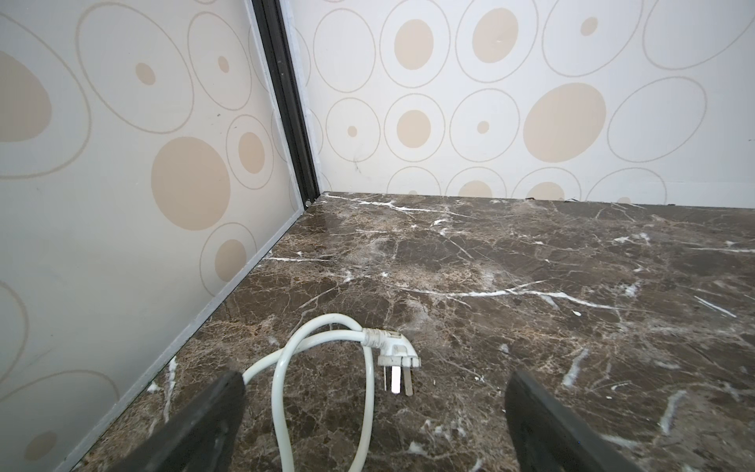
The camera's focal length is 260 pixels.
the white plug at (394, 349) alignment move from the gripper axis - right: 15 mm, down: 73 mm
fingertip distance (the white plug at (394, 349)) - 108 mm
